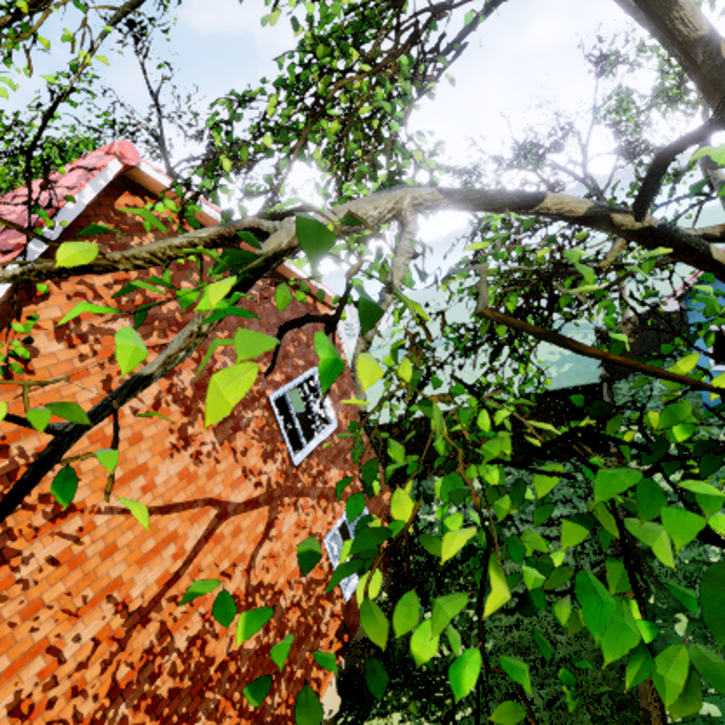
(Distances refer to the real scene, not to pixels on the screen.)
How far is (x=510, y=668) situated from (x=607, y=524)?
576mm

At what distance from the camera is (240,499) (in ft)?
28.9

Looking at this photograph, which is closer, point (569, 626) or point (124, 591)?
point (569, 626)

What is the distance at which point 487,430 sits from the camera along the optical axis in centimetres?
275

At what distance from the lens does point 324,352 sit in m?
1.07

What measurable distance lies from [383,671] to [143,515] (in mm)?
949

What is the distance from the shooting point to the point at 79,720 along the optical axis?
19.0 feet

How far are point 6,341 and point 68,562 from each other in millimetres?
2402

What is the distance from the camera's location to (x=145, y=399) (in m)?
7.63

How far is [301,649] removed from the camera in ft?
30.3

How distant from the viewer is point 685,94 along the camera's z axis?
34.4ft

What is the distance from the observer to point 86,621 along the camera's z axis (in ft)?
20.1

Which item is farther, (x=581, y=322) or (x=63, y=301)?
(x=581, y=322)

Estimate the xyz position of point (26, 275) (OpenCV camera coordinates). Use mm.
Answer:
(-1729, -435, 3085)

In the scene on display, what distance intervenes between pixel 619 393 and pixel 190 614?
18116mm

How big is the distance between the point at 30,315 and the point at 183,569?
12.0ft

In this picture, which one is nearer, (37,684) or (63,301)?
(37,684)

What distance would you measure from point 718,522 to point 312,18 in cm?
621

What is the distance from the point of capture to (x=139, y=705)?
253 inches

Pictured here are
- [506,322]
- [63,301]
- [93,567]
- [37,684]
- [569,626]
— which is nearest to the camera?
[506,322]

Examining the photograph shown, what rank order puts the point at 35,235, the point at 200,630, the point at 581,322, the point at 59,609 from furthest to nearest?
the point at 581,322 > the point at 200,630 > the point at 59,609 > the point at 35,235

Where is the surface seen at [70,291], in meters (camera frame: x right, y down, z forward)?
(-3.46, -0.81, 7.04)

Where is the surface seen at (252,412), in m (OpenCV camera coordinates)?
(-1.82, 0.90, 9.61)
